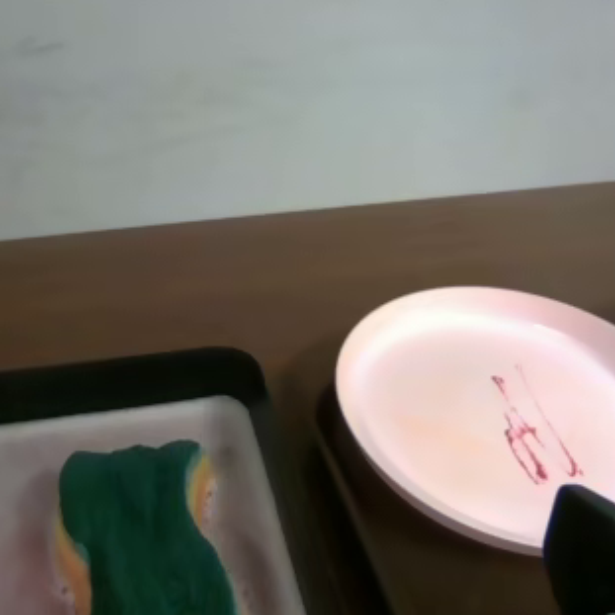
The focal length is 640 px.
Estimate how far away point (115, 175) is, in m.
0.61
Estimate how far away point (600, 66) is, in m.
0.64
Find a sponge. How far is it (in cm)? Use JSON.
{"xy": [139, 562], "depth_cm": 25.3}
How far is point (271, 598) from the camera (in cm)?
26.5
